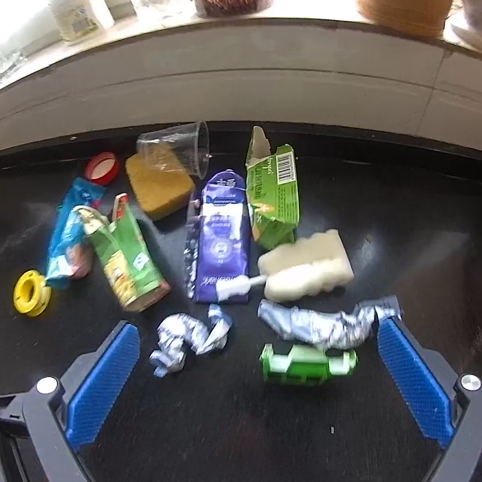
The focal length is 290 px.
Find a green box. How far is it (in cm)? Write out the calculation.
Pixel: (274, 196)
Endpoints: (246, 189), (297, 185)
Apparent span = √((297 − 246)² + (189 − 185)²) = 51 px
Real span ≈ 5.1 cm
Distance = focal length × real span ÷ apparent span = 290 × 5.1 ÷ 51 = 29.0 cm
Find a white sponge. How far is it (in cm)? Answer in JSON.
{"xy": [305, 269], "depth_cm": 25.3}
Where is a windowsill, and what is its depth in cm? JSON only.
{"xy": [313, 8], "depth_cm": 20.8}
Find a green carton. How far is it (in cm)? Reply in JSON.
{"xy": [127, 251], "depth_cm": 25.3}
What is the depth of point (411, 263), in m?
0.274
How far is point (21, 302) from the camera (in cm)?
27.7
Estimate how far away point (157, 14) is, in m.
0.228
